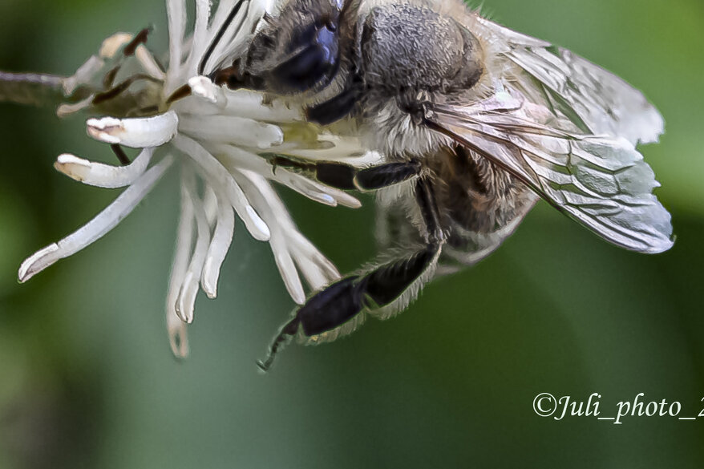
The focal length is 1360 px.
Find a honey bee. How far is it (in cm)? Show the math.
Pixel: (447, 128)
Edges: (248, 45), (669, 228)
Size in the image = √((669 - 248)² + (228 - 45)²) = 459 px
True size ≈ 1.4 cm
Distance from the camera = focal length · true size / size in the image = 1360 · 1.4 / 459 = 4.1 cm
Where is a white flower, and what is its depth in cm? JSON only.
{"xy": [200, 111], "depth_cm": 4.3}
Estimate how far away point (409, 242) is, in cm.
4.5
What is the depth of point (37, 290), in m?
0.059
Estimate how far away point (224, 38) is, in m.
0.044
